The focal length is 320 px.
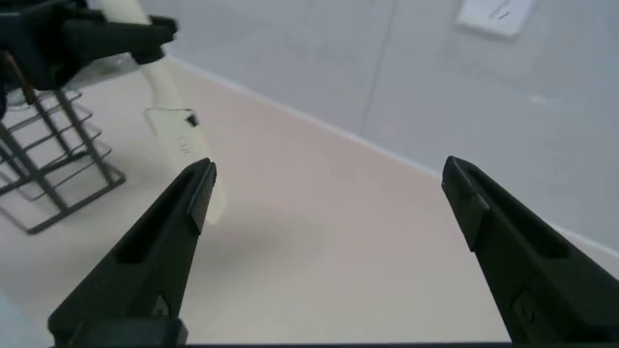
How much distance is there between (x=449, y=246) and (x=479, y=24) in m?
0.331

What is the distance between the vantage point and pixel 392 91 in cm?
59.9

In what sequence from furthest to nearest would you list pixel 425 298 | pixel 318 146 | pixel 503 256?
pixel 318 146 > pixel 425 298 > pixel 503 256

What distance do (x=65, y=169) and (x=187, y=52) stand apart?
0.487 m

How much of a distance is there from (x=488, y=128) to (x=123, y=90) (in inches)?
27.86

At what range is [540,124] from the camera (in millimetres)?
494

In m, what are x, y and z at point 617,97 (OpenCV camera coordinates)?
(0.422, -0.103, 0.428)

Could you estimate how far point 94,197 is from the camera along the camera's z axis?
452mm

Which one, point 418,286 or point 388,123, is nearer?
point 418,286

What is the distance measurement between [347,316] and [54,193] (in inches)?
16.85

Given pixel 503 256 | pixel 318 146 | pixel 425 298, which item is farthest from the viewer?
pixel 318 146

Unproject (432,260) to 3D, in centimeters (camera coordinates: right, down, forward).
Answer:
(17.2, 12.0, 43.3)

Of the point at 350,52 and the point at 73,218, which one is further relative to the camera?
the point at 350,52

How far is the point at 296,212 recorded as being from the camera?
46.8cm

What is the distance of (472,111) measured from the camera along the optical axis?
0.540m

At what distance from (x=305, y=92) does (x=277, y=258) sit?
1.363 feet

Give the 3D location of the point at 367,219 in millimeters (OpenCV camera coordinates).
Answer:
(89, 70, 471)

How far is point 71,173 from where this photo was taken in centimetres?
48.3

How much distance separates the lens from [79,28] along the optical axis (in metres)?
0.210

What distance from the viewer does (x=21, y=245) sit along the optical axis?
39.4 cm

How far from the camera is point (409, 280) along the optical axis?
409 mm

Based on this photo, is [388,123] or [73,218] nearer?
[73,218]

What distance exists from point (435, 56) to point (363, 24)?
0.453 feet
